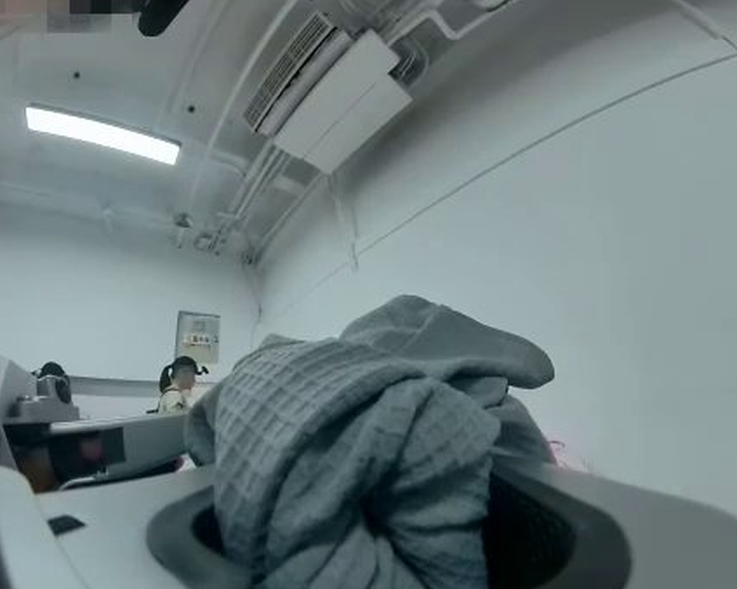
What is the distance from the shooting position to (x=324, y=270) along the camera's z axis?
87.14 inches

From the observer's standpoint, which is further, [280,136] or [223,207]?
[223,207]

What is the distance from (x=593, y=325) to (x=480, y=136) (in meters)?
1.198

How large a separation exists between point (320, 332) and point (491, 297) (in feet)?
4.503

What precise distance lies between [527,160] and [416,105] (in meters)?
1.167

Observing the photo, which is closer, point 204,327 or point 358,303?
point 358,303

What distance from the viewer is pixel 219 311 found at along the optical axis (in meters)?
2.841

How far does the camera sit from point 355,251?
6.359 ft

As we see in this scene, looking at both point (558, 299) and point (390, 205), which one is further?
point (390, 205)

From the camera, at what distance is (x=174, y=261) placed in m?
2.663

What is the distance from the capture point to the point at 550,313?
93.1 centimetres

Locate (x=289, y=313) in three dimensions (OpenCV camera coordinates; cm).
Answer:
(-78.6, 18.3, 254.8)

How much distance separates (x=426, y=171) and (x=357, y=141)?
23.01 inches

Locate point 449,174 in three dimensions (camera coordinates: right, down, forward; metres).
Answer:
(0.462, -0.704, 1.438)

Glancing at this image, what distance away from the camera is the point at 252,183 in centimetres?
231.2

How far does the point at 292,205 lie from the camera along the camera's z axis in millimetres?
2555

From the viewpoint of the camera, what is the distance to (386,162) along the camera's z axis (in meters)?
1.946
